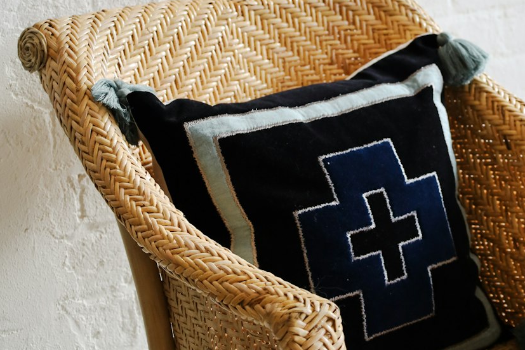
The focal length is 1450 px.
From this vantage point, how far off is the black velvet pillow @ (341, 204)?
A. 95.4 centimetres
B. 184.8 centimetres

B

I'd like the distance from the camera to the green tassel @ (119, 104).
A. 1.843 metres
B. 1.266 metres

A

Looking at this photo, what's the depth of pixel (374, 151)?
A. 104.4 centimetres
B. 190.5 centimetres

B

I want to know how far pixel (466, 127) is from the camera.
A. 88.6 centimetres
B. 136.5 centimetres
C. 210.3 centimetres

C

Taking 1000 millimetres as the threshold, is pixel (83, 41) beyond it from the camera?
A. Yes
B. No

A

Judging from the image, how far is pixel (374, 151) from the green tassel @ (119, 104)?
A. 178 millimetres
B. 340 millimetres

B

